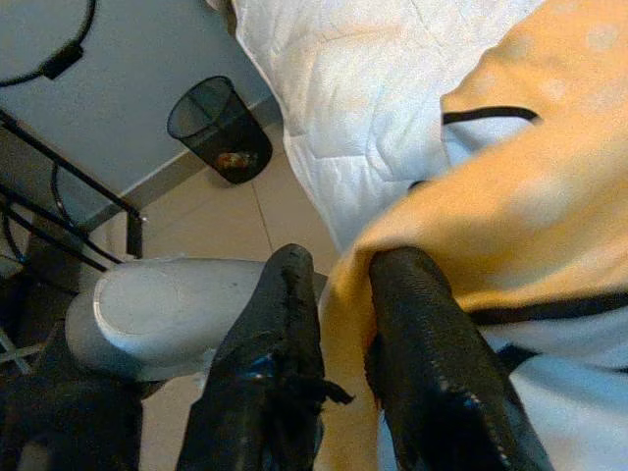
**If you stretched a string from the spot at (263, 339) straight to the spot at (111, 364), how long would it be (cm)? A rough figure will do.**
27 centimetres

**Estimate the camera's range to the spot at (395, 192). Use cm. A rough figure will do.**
27 centimetres

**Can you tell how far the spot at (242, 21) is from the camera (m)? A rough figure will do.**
0.61 metres

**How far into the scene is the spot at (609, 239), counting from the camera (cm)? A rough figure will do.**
9 centimetres

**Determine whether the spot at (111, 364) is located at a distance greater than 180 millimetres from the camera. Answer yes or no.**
yes

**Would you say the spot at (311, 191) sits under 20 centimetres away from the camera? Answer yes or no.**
no

